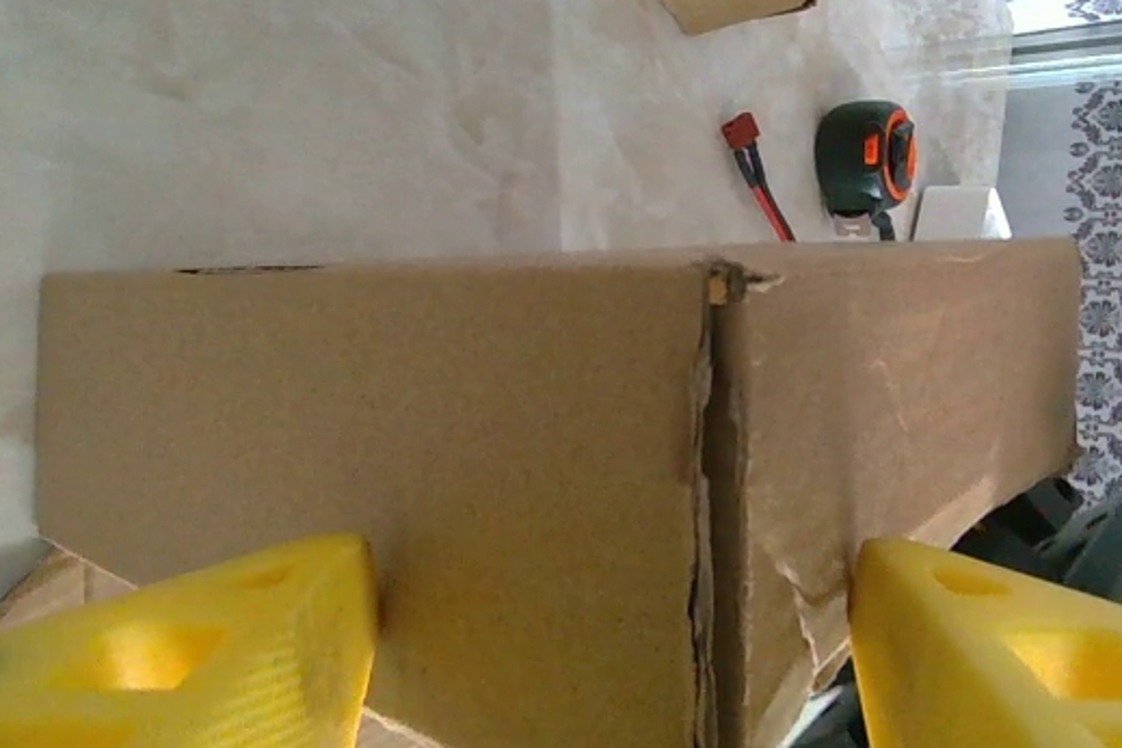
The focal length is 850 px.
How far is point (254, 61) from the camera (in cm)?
19.5
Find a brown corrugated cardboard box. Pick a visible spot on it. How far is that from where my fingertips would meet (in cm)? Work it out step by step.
Where the fingertips would meet: pixel (613, 579), depth ≈ 9.4 cm
Brown corrugated cardboard box: pixel (617, 468), depth ≈ 7.6 cm
Ahead = object depth - fingertip depth = 7.6 - 9.4 = -1.8 cm
Right of the fingertips ≈ 0.0 cm
Down from the fingertips ≈ -1.6 cm
Total distance = √(ahead² + right² + down²) = √((-1.8)² + 0.0² + (-1.6)²) = 2.4 cm
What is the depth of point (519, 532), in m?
0.08
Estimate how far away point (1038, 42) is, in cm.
75.6
